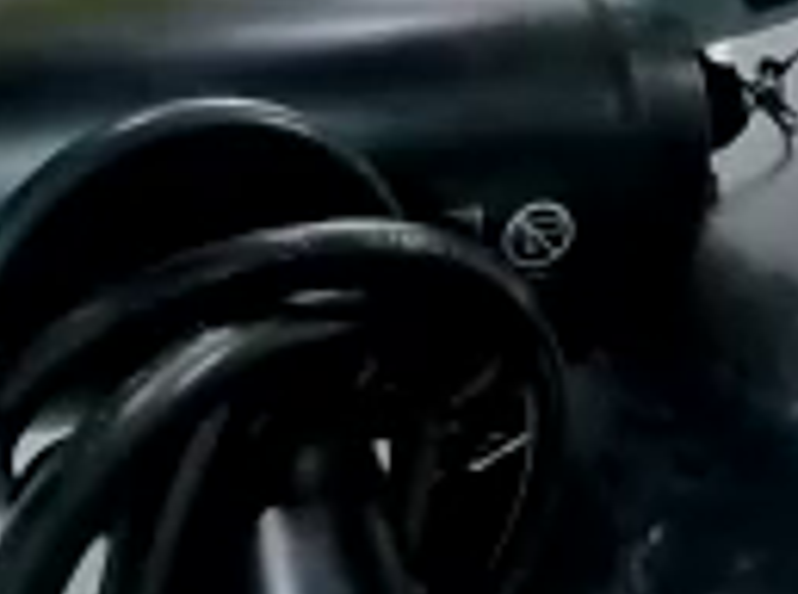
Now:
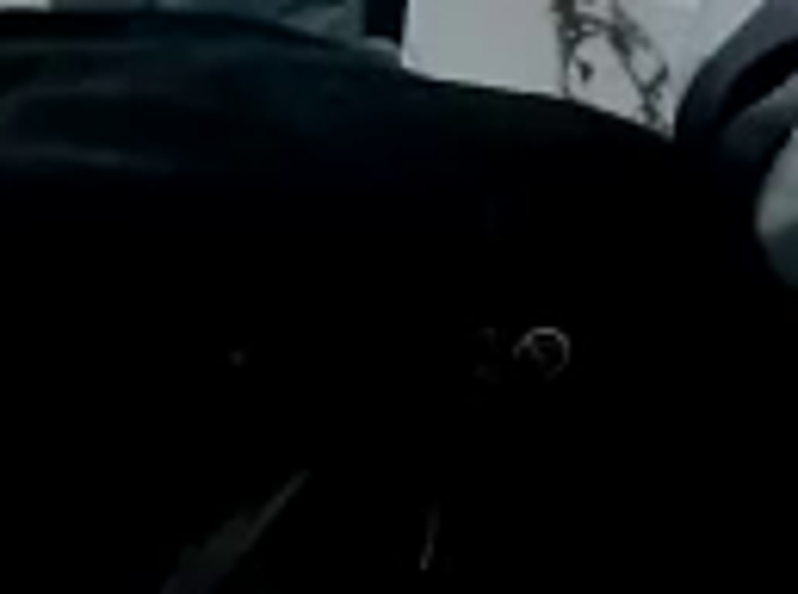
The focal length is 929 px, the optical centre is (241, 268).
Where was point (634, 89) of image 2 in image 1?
out of view
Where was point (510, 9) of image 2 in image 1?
out of view
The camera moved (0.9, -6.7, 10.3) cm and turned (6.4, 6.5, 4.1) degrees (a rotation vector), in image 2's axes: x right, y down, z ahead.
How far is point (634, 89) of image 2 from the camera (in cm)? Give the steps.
Match in image 1: out of view, so can't triangulate
Depth by eye ≈ 72.2 cm
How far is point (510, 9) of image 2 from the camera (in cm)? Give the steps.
Match in image 1: out of view, so can't triangulate
Depth by eye ≈ 77.1 cm
